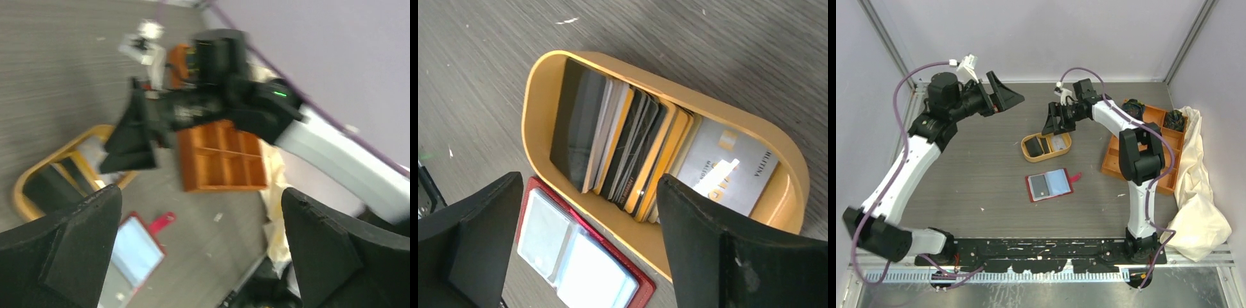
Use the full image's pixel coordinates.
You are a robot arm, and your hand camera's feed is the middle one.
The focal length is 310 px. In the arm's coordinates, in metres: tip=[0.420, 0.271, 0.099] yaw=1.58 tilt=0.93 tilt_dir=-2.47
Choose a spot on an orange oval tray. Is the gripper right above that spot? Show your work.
Orange oval tray: pixel (538, 89)
Spot straight below the gripper: (649, 156)
Offset right in the image ≈ -0.087 m
Offset up in the image ≈ 0.042 m
Image right, in the arm's axes = (cos(yaw), sin(yaw)) = (cos(1.58), sin(1.58)) = (-0.009, 1.000)
Image up, in the arm's axes = (-sin(yaw), cos(yaw)) = (-1.000, -0.009)
Move = offset right × image right + offset up × image up = -0.087 × (-0.009, 1.000) + 0.042 × (-1.000, -0.009) = (-0.041, -0.087) m
Goal = tip + move = (0.420, 0.271) + (-0.041, -0.087) = (0.379, 0.184) m
Length of the move = √((-0.041)² + (-0.087)²) = 0.096 m
Lined up (within 0.02 m)? 0.096 ≥ 0.02, so no
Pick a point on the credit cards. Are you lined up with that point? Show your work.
Credit cards: pixel (616, 145)
Spot straight below the gripper: (649, 156)
Offset right in the image ≈ -0.023 m
Offset up in the image ≈ 0.005 m
Image right, in the arm's axes = (cos(yaw), sin(yaw)) = (cos(1.58), sin(1.58)) = (-0.009, 1.000)
Image up, in the arm's axes = (-sin(yaw), cos(yaw)) = (-1.000, -0.009)
Move = offset right × image right + offset up × image up = -0.023 × (-0.009, 1.000) + 0.005 × (-1.000, -0.009) = (-0.005, -0.023) m
Goal = tip + move = (0.420, 0.271) + (-0.005, -0.023) = (0.415, 0.248) m
Length of the move = √((-0.005)² + (-0.023)²) = 0.024 m
Lined up (within 0.02 m)? 0.024 ≥ 0.02, so no
